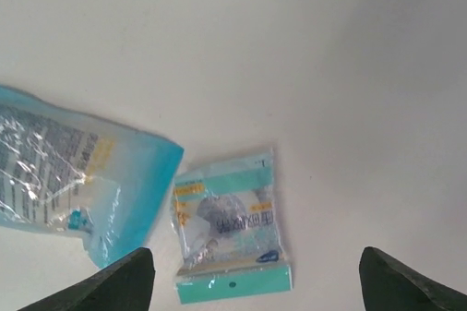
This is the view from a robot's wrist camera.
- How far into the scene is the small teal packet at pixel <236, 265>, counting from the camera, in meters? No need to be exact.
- Around 0.27m.
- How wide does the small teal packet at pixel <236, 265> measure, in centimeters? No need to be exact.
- Around 6cm.
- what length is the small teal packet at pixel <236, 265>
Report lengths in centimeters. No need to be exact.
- Around 9cm.
